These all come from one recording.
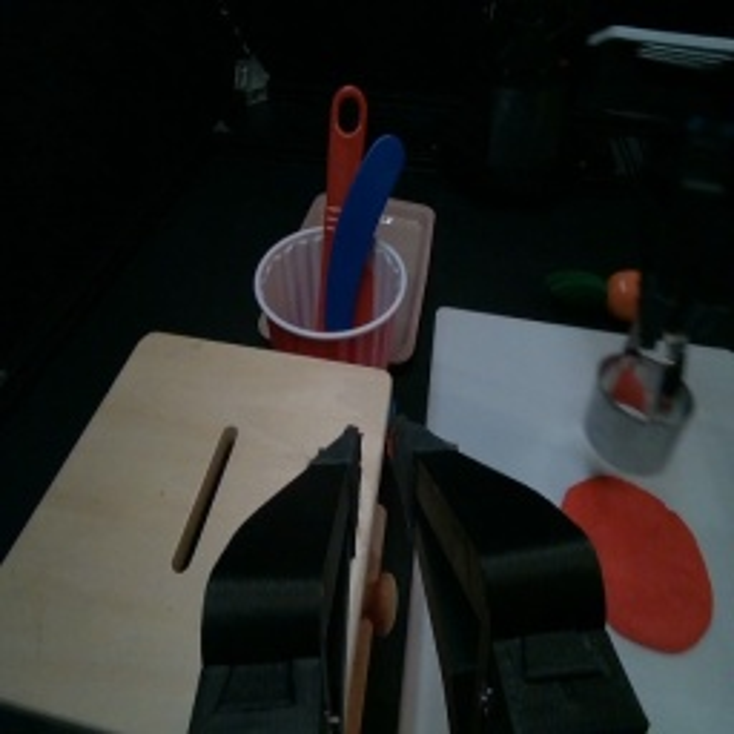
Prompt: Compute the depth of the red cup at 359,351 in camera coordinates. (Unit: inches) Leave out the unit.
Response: 10.5

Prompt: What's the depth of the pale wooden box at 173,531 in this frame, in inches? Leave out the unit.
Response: 7.4

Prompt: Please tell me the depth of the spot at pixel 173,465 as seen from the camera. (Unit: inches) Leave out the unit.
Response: 8.2

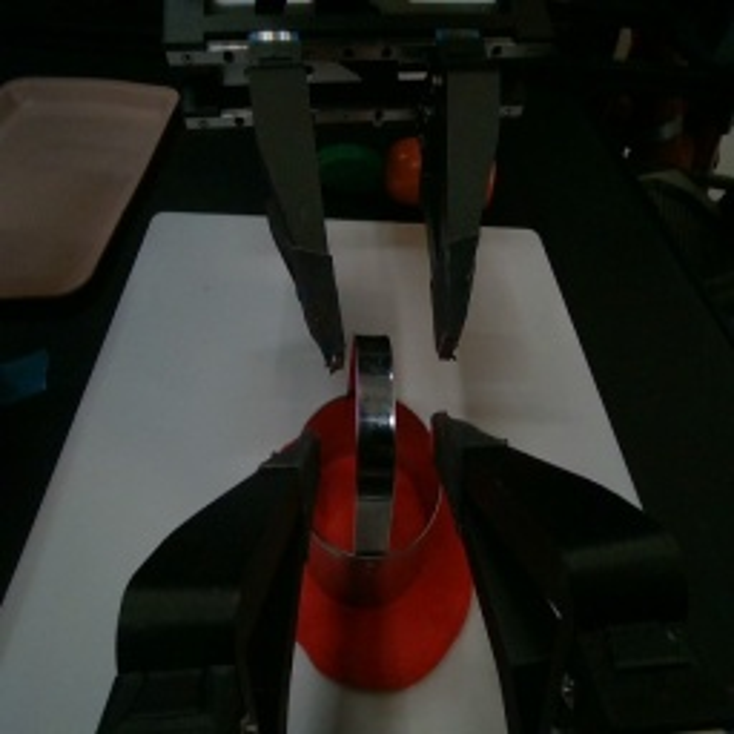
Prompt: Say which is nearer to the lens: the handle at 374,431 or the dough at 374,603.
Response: handle

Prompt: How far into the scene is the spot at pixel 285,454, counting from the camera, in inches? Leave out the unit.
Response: 4.8

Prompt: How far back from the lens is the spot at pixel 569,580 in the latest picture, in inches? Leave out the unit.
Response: 2.8

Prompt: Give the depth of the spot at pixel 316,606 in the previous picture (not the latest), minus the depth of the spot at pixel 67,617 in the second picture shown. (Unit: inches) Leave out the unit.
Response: -3.8

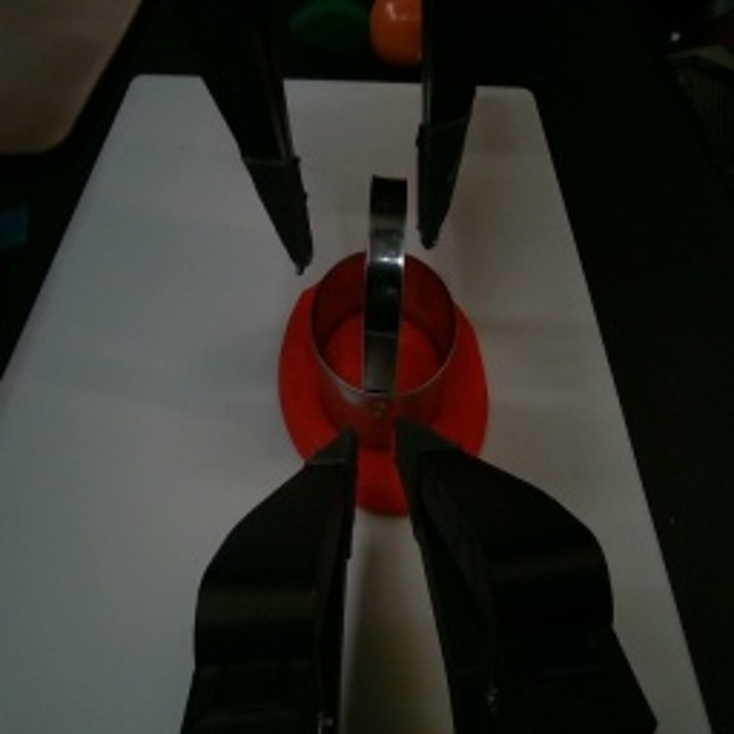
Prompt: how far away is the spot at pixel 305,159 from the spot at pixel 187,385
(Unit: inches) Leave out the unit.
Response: 5.0

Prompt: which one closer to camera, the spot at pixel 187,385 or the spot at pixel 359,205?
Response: spot at pixel 187,385

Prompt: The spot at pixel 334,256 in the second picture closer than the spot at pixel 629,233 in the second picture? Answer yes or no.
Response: yes

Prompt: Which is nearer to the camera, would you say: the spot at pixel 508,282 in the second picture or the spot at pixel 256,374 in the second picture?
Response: spot at pixel 256,374 in the second picture

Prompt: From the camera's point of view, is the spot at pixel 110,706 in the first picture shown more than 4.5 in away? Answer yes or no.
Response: yes

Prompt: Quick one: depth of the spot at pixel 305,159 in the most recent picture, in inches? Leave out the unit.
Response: 10.3

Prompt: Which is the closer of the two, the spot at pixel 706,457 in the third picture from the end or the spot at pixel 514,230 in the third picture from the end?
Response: spot at pixel 706,457 in the third picture from the end

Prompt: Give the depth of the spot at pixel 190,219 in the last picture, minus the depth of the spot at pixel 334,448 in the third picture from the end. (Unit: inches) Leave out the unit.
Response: 4.6

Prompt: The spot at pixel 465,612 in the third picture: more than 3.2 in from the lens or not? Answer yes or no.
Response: yes

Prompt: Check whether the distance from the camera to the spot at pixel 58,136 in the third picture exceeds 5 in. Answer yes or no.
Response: yes

